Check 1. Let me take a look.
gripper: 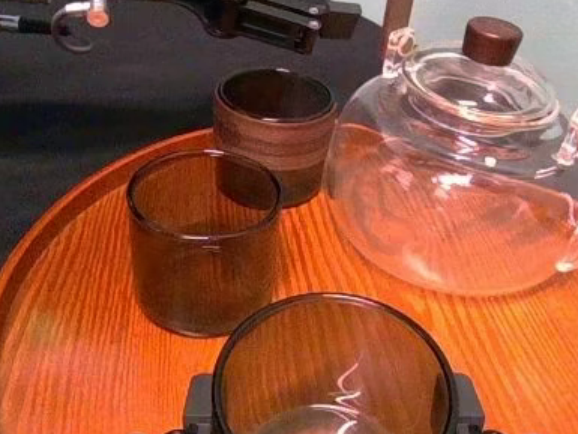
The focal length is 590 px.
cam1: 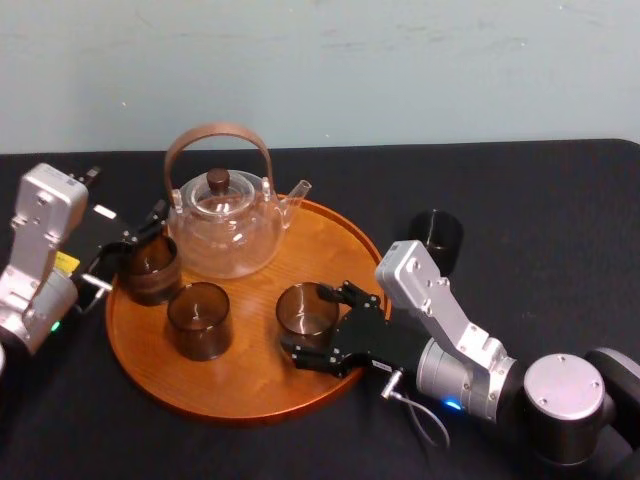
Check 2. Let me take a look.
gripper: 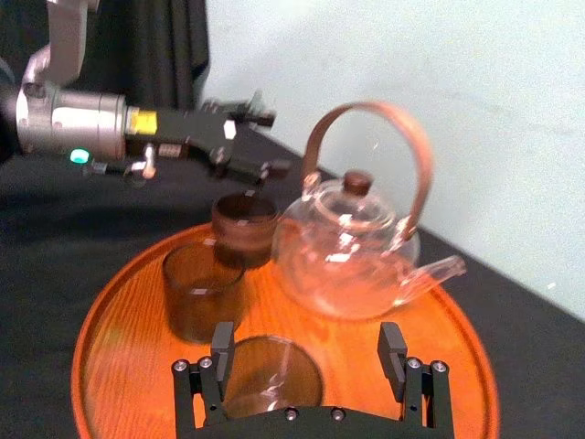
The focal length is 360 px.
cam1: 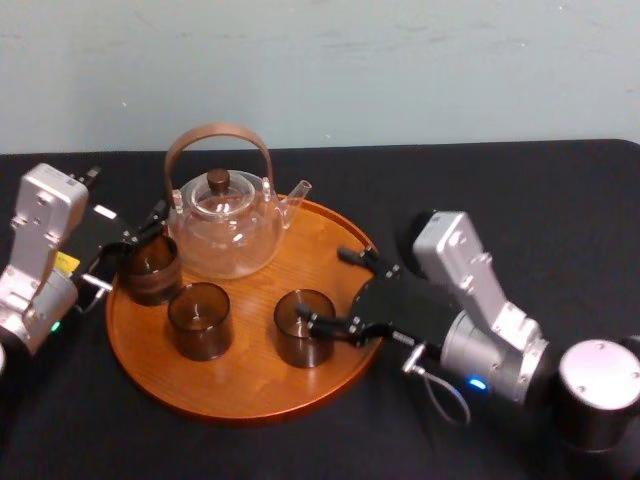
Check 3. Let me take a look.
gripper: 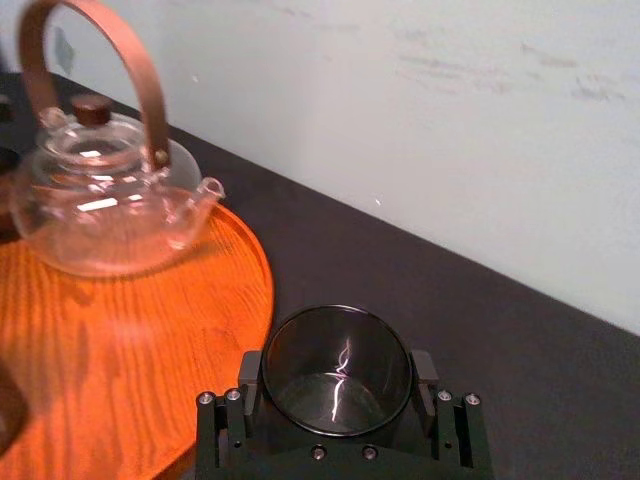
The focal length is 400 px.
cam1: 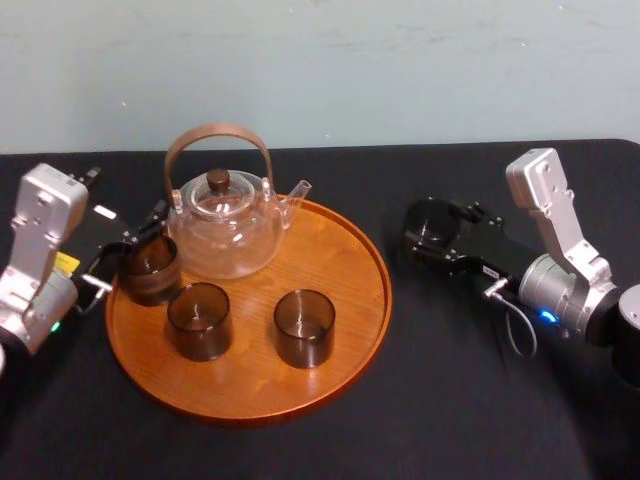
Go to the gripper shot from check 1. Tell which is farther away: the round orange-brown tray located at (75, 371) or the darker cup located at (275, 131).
the darker cup
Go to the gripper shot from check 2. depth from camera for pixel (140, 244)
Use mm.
402 mm
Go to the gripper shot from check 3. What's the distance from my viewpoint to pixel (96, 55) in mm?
631 mm
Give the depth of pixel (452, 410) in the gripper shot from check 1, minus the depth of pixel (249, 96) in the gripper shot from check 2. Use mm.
-656 mm
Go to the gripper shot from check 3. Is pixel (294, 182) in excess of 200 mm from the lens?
yes
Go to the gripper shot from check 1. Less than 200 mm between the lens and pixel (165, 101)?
no
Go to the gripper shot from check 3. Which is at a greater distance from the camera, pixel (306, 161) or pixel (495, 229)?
pixel (306, 161)
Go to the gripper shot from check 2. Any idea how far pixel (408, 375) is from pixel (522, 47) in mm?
396 mm
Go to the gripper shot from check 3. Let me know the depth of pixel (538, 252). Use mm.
350 mm
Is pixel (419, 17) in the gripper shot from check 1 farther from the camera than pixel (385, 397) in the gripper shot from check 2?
yes
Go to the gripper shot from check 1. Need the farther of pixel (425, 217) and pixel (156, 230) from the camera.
pixel (425, 217)
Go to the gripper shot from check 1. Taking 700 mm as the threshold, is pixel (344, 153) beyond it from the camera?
no
